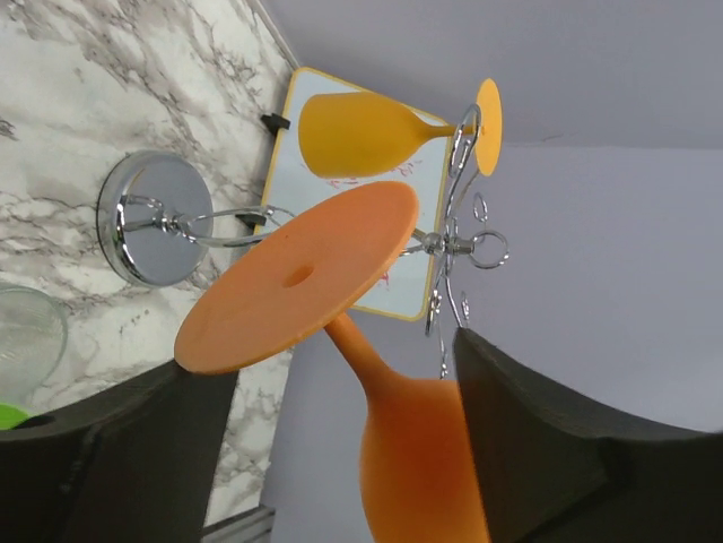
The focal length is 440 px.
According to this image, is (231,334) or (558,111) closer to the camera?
(231,334)

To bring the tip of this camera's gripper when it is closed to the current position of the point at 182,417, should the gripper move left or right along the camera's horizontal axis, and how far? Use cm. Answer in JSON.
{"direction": "left", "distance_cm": 3.5}

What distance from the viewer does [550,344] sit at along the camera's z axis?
0.74m

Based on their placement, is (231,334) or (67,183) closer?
(231,334)

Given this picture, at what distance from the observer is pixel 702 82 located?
59.9cm

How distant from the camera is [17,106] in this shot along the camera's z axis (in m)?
0.34

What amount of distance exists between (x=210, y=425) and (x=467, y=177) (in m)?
0.81

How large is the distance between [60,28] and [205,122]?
18.3cm

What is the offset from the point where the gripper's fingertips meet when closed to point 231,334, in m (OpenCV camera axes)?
(-0.026, -0.005, -0.040)

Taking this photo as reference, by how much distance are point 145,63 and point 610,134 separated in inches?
28.16

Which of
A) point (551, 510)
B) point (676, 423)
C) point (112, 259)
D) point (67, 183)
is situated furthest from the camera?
point (676, 423)

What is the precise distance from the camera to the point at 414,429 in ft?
0.45

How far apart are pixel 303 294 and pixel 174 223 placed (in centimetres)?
41.6

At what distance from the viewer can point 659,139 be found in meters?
0.74

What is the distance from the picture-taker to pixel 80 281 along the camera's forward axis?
41.0cm

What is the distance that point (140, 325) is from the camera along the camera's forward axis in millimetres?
482

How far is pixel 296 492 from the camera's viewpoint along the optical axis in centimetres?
81.4

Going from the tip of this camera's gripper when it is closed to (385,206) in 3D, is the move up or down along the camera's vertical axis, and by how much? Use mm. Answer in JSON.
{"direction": "up", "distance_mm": 38}

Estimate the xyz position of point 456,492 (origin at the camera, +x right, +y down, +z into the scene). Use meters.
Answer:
(0.028, 0.065, 0.132)

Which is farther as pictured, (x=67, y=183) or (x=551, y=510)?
(x=67, y=183)

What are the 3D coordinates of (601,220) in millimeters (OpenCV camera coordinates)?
(409, -98, 761)

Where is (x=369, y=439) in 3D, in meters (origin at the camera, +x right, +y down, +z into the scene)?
(0.002, 0.054, 0.147)

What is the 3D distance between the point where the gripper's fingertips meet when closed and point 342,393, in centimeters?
71.5

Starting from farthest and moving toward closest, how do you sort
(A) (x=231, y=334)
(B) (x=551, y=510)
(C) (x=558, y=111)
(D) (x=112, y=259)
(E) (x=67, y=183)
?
(C) (x=558, y=111)
(D) (x=112, y=259)
(E) (x=67, y=183)
(A) (x=231, y=334)
(B) (x=551, y=510)

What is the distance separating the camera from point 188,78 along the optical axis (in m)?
0.50

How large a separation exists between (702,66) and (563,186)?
26.4 centimetres

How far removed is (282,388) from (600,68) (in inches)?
28.20
